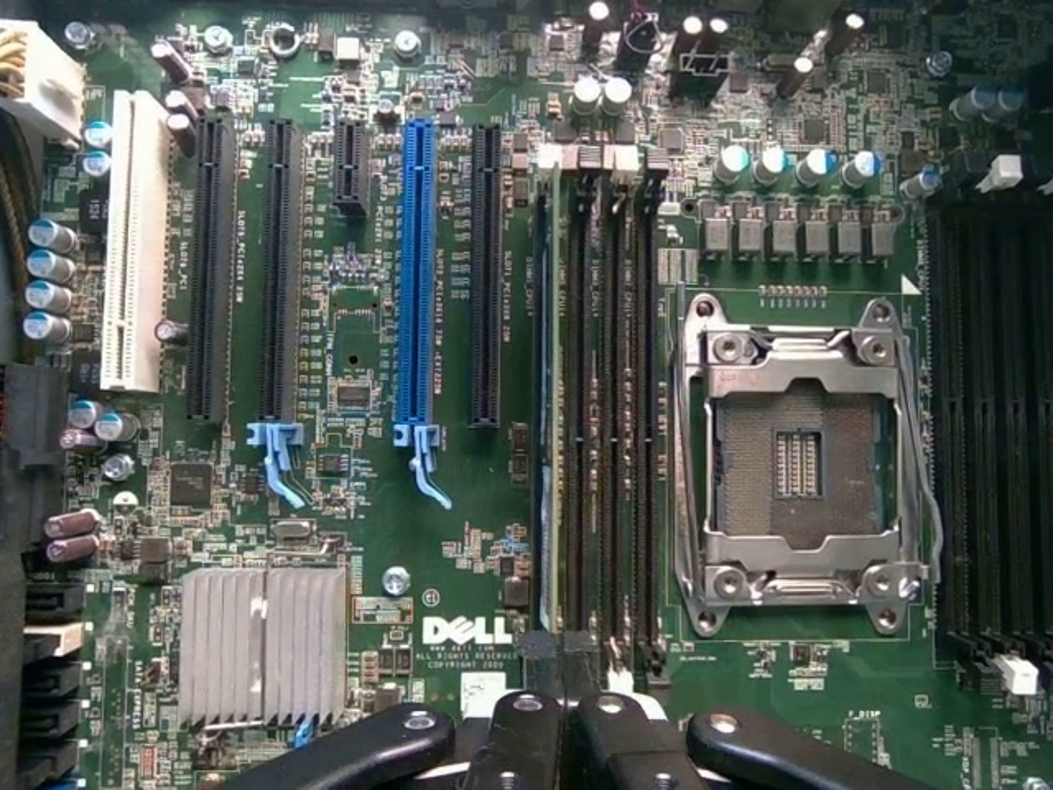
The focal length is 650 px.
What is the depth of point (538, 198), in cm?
19.7
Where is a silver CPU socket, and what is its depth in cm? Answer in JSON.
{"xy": [798, 461], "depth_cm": 19.7}
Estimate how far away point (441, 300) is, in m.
0.20
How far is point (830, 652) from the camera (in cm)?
19.6
